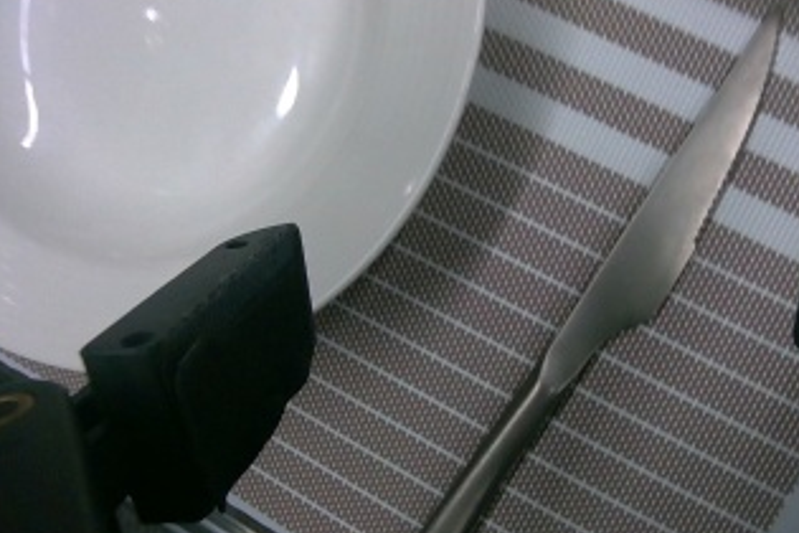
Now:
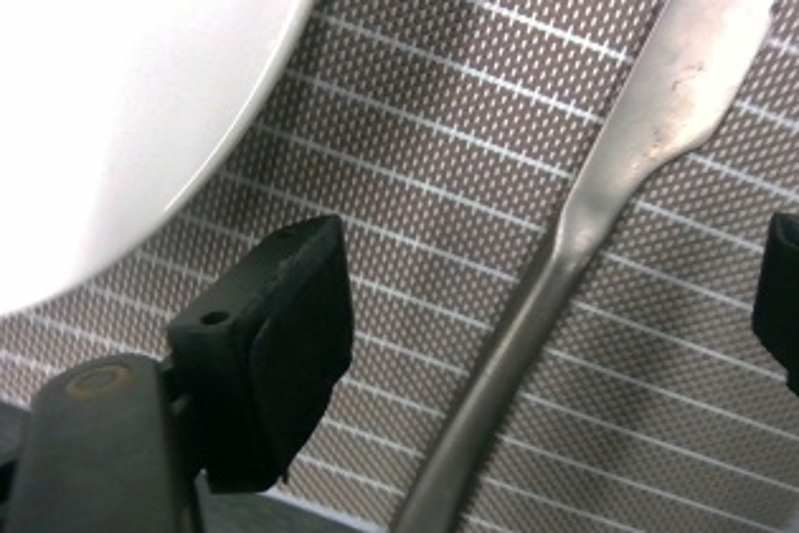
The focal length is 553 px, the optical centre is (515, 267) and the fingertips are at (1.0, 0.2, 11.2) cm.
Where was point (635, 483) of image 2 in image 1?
out of view
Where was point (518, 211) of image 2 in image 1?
[518, 349]
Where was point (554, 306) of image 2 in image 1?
[536, 421]
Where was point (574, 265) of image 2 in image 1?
[552, 392]
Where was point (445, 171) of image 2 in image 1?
[472, 315]
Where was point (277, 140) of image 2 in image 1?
[364, 279]
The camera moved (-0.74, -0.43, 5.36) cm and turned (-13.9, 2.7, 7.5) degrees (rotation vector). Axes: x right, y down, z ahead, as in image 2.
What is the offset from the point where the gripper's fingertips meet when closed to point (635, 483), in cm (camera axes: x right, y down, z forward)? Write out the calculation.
Same point in image 1: out of view, so can't triangulate
Depth ≈ 14.1 cm
Right of the camera = (x − centre x) × depth ÷ focal length = (635 − 515) × 14.1 ÷ 553 = 3.1 cm
Down from the camera = (y − centre y) × depth ÷ focal length = (483 − 267) × 14.1 ÷ 553 = 5.5 cm
From the fingertips = (right, down, depth) − fingertips = (3.1, 5.5, 14.1) − (1.0, 0.2, 11.2) = (2.1, 5.3, 2.9) cm
Between the fingers? no
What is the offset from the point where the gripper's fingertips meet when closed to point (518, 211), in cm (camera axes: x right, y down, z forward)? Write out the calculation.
Same point in image 1: (518, 349)
Lens distortion: small
Corrected for the turn = (518, 349) rotated by (13.9, -2.7, -7.5) degrees = (494, 215)
Parallax in x = 494 − 518 = -24 px
Pixels from centre = 494 − 515 = -21 px
Depth = (focal length × move right − pixels from centre × move ahead) ÷ parallax = (553 × (-0.74) − (-21) × 5.36) ÷ (-24) = (-409.22 − (-112.56)) ÷ (-24) = -296.66 ÷ (-24) = 12.4 cm
Right of the camera = (x − centre x) × depth ÷ focal length = (518 − 515) × 12.4 ÷ 553 = 0.1 cm
Down from the camera = (y − centre y) × depth ÷ focal length = (211 − 267) × 12.4 ÷ 553 = -1.3 cm
From the fingertips = (right, down, depth) − fingertips = (0.1, -1.3, 12.4) − (1.0, 0.2, 11.2) = (-0.9, -1.5, 1.2) cm
Between the fingers? no
